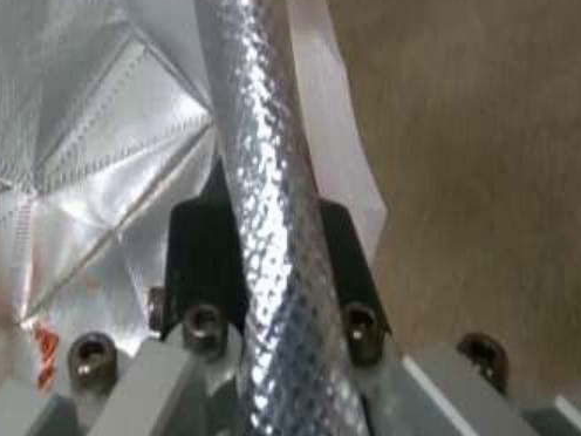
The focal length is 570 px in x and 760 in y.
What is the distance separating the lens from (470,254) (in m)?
0.739

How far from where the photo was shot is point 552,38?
89.9 cm

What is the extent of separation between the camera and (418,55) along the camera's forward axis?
94.6cm

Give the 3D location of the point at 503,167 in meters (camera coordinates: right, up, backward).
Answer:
(0.275, 0.051, -0.798)

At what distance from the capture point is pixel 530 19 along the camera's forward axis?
0.930 m

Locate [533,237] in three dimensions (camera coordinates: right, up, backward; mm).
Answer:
(287, -16, -735)

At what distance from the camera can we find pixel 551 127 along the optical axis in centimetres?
81.6

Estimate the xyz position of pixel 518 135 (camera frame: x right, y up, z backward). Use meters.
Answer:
(0.303, 0.085, -0.820)

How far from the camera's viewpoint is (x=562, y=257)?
71.3cm

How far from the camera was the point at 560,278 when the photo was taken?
0.700 m

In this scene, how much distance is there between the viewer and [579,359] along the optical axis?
2.132 ft

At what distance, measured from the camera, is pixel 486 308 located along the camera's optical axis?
2.289ft
